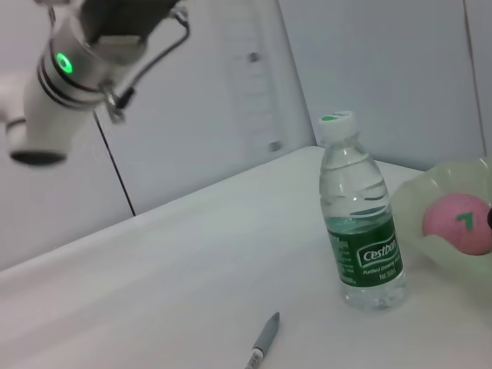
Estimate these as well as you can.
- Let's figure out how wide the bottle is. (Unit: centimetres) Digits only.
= 5.6
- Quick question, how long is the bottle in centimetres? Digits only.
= 17.7
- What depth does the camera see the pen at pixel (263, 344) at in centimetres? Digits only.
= 45.8
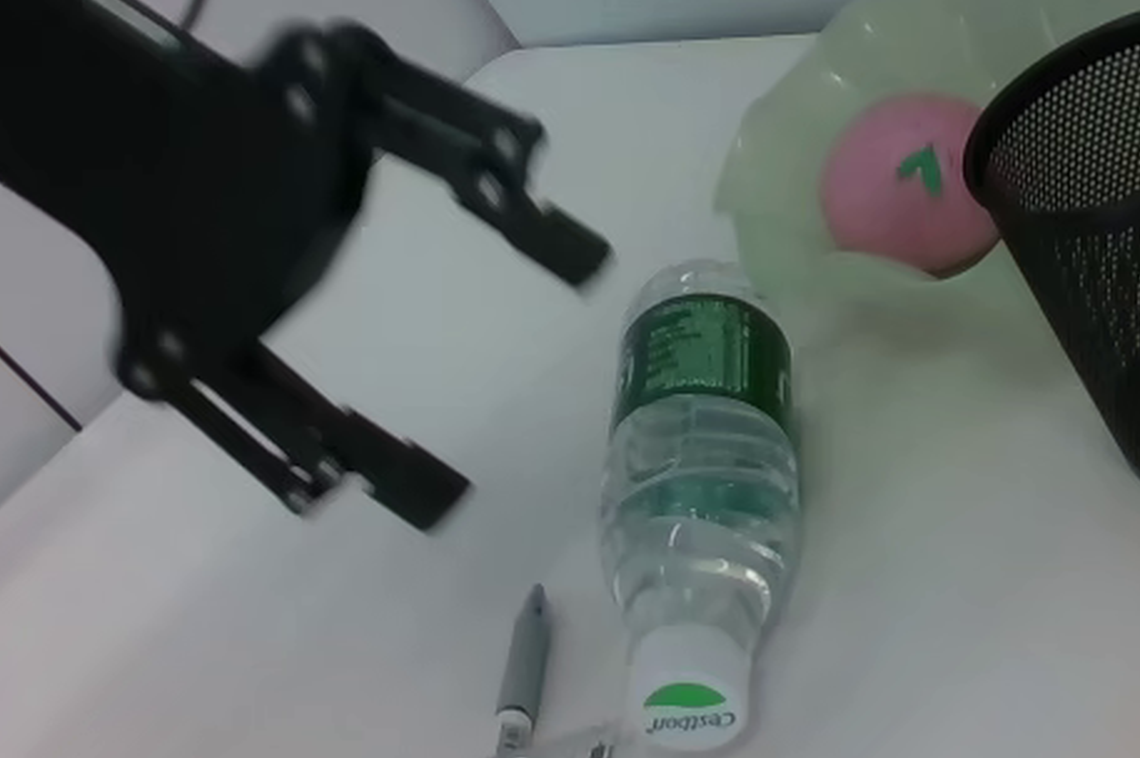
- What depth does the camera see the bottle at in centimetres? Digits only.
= 43.9
